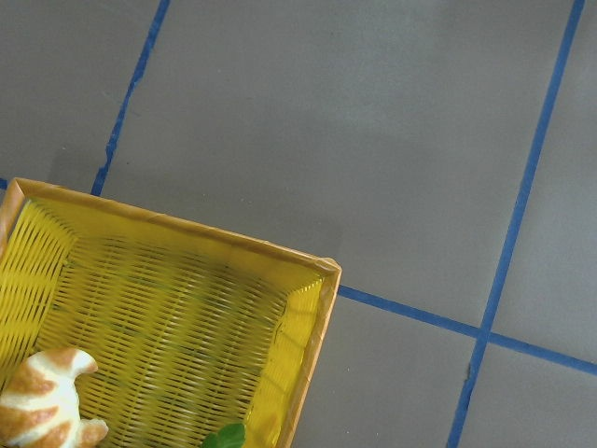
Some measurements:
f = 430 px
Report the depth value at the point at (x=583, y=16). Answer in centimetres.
Roughly 43.8 centimetres.
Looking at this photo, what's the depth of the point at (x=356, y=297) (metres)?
Depth: 0.414 metres.
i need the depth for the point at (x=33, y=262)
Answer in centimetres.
About 37.9 centimetres from the camera.
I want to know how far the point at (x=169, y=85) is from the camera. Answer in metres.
I'd estimate 0.437 metres.
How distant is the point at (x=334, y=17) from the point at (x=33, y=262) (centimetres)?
Around 37.0 centimetres.
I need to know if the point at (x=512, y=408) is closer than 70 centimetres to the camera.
yes
